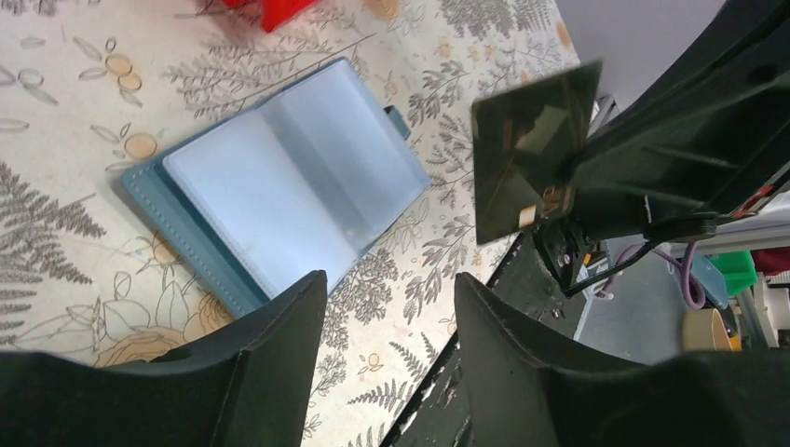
- Where does the floral-printed table covering sit, left or right, with respect to the gripper?
- Left
- Is the blue card holder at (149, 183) rightward of where the gripper currently is?
- No
- Depth of the floral-printed table covering from the viewer?
- 174 millimeters
